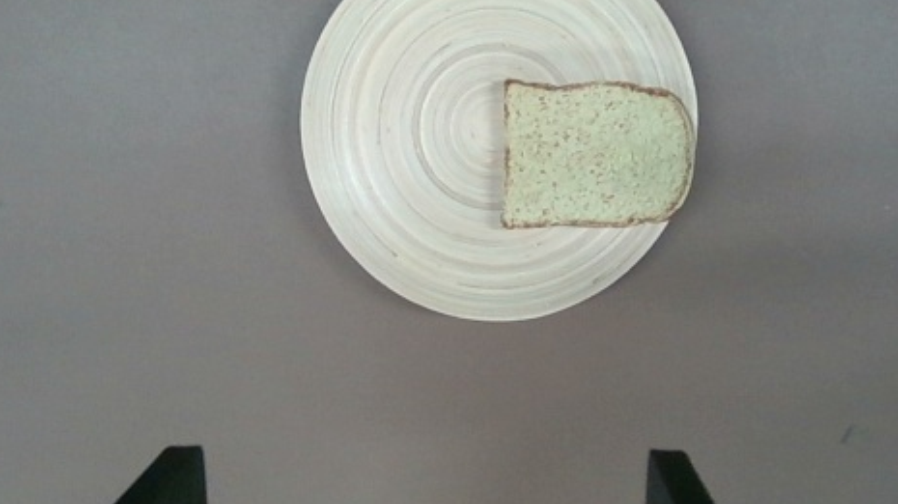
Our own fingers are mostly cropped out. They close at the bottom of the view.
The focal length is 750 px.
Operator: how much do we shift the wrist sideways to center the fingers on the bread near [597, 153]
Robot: Right by 10.4 centimetres.
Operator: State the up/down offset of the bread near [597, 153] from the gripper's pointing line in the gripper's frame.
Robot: Up by 7.0 centimetres.
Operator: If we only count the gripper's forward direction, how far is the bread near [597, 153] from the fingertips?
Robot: 41.3 centimetres.
